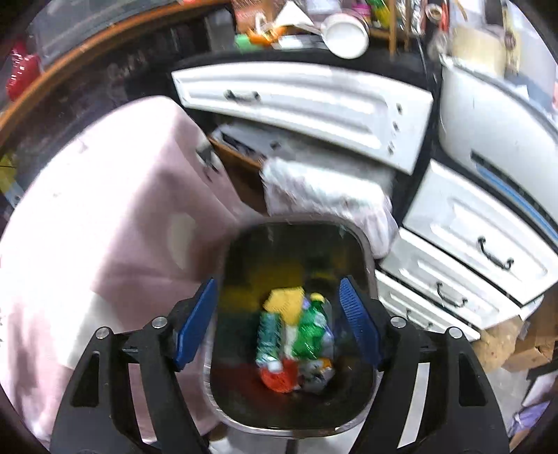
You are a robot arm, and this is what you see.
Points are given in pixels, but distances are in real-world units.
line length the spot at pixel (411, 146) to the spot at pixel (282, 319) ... 42.6 cm
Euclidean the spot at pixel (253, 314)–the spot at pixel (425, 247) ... 40.2 cm
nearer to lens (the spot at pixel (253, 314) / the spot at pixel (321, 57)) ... the spot at pixel (321, 57)
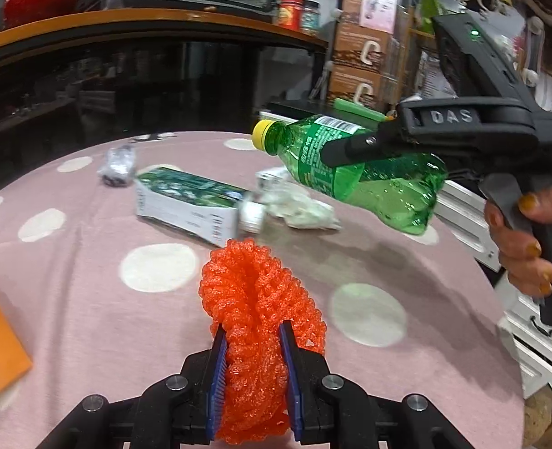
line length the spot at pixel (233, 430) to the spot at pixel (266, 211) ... 24.8 cm
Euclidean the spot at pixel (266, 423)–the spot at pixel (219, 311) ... 5.0 cm
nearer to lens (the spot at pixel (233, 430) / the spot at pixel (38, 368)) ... the spot at pixel (233, 430)
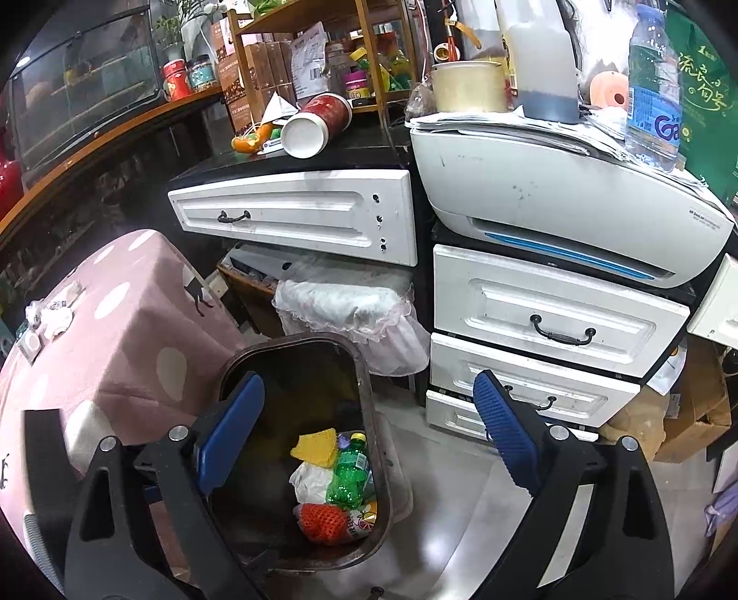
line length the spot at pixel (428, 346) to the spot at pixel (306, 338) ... 24.1 cm
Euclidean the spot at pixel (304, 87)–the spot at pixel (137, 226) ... 120.1 cm
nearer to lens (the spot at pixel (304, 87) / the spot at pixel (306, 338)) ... the spot at pixel (306, 338)
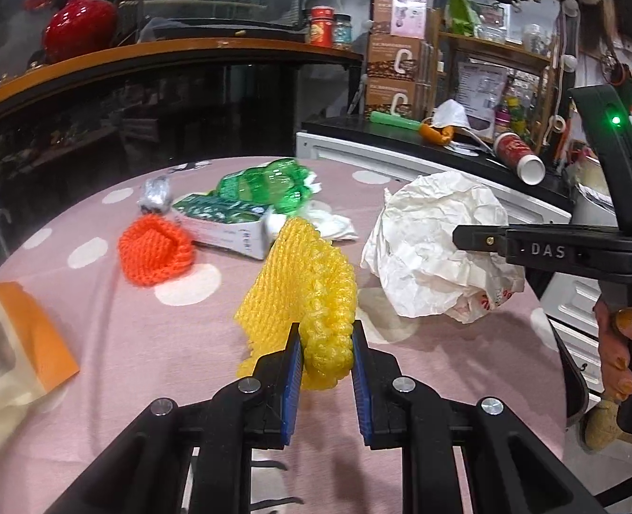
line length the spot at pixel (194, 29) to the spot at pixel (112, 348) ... 67.6 cm
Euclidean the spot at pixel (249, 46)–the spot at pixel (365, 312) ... 68.0 cm
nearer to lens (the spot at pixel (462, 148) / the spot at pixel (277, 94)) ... the spot at pixel (462, 148)
